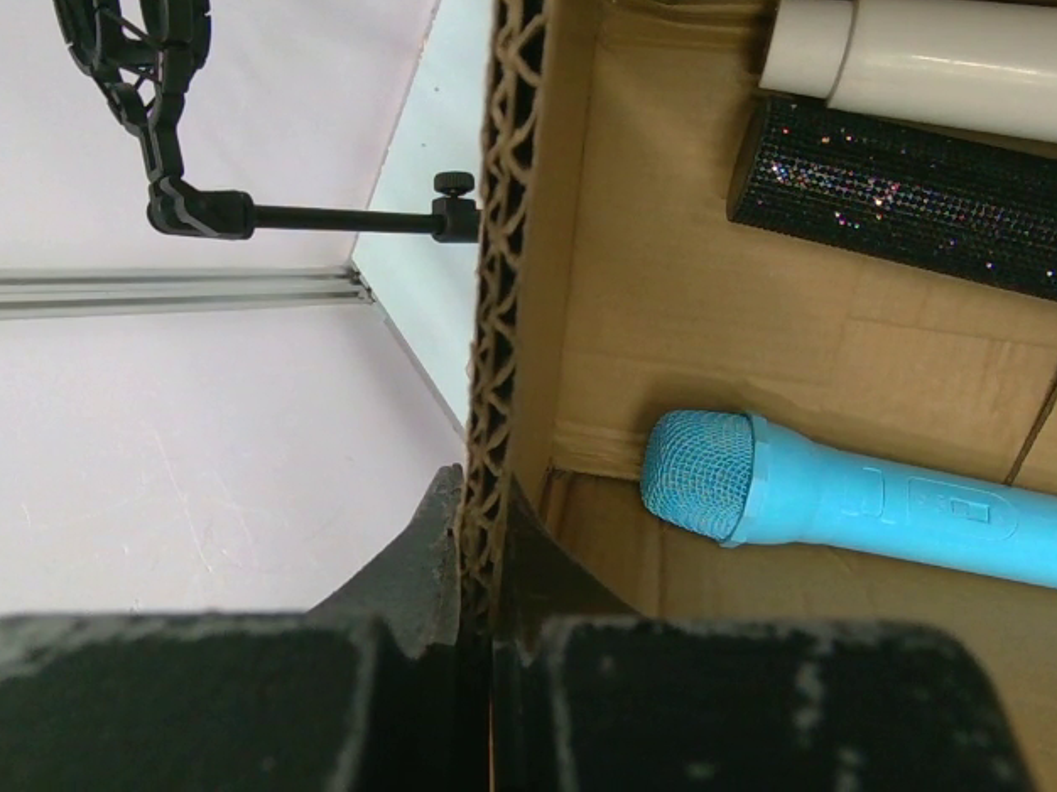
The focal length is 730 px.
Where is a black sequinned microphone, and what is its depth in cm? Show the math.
Pixel: (970, 210)
Opposite edges: (961, 278), (993, 145)
Size in pixels = sqrt((993 - 961)^2 + (278 - 145)^2) = 137 px
True size: about 3.7 cm
Depth = focal length * true size / size in pixels = 730 * 3.7 / 137 = 19.7 cm
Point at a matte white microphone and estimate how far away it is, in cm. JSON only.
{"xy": [1017, 65], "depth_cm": 17.8}
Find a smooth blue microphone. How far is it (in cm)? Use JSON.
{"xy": [919, 515], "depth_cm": 23.9}
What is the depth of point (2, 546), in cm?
48.8
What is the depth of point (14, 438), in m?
0.55
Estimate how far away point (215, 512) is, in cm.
57.4
